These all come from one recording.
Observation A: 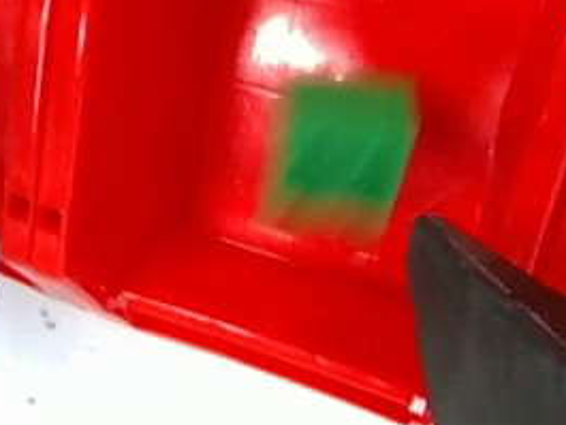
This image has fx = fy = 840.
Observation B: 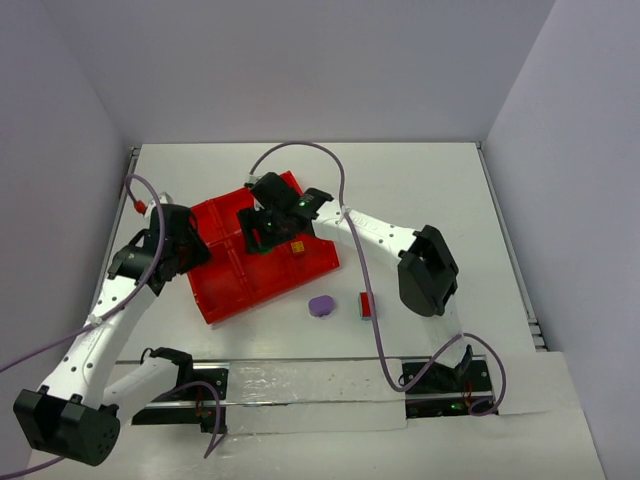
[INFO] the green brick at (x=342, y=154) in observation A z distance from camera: 22 centimetres.
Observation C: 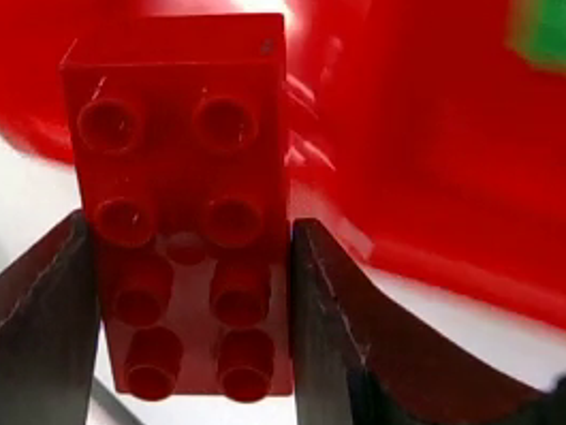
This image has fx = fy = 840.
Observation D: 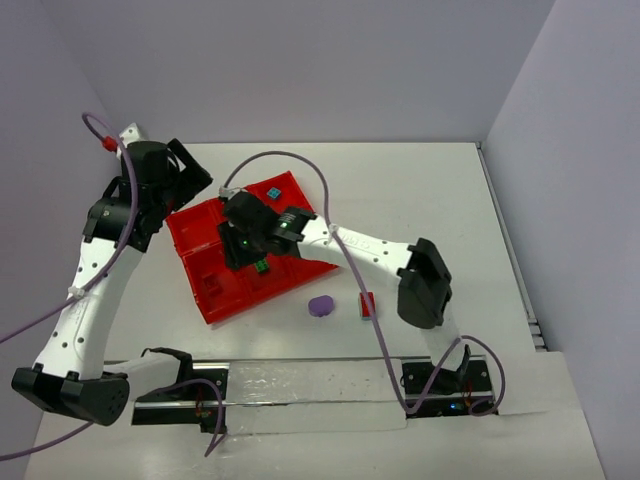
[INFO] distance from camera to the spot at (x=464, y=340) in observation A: 12 centimetres.
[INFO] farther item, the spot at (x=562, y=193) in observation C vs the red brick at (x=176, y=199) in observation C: The spot at (x=562, y=193) in observation C.
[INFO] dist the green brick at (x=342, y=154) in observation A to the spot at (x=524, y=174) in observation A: 6 centimetres.
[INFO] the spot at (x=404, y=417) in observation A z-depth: 25 centimetres.
